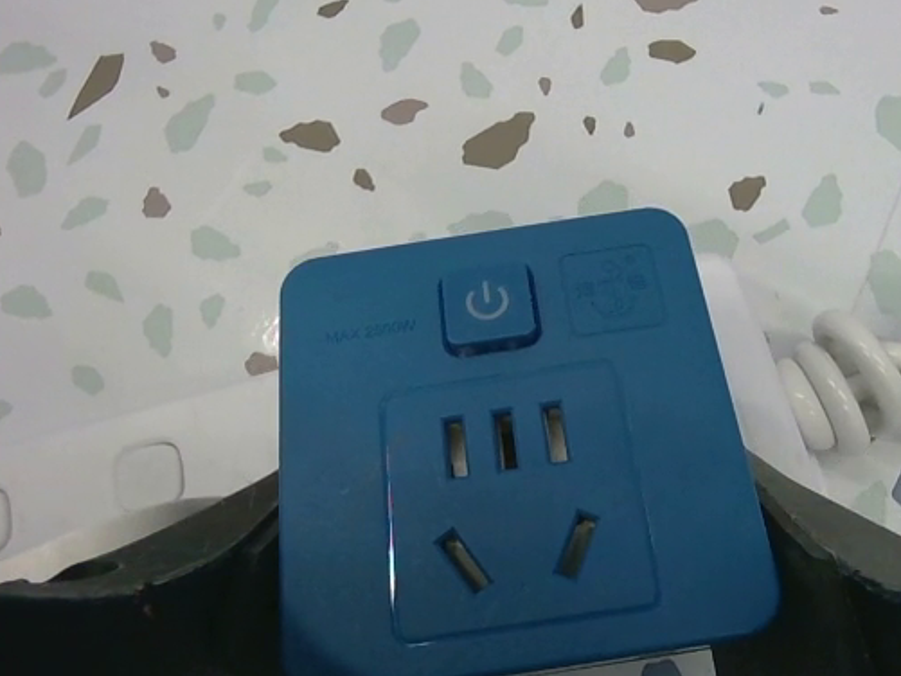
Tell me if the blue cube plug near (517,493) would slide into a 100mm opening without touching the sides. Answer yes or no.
Yes.
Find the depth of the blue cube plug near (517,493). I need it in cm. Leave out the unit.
8.9
